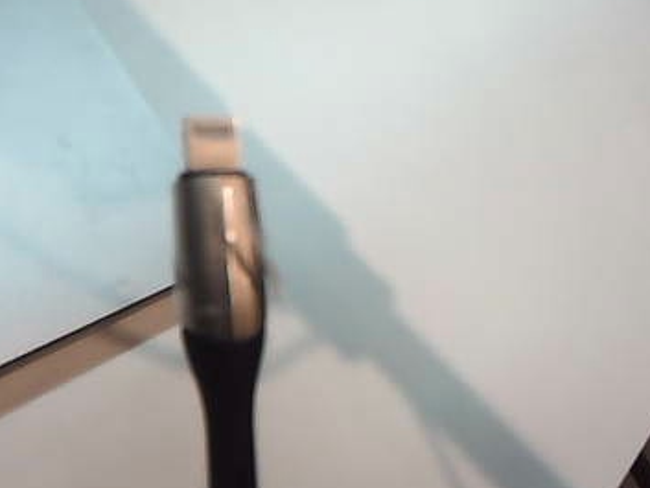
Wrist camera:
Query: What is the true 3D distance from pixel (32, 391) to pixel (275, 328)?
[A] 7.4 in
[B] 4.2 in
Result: [B]
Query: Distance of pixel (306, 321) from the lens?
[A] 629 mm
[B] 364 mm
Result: [B]
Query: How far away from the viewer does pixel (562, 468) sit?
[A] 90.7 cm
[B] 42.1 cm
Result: [B]
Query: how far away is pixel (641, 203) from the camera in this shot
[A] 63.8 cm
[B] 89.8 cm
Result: [A]
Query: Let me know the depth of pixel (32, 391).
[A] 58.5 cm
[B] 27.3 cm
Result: [B]
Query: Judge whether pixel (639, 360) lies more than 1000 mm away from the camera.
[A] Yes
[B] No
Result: [B]
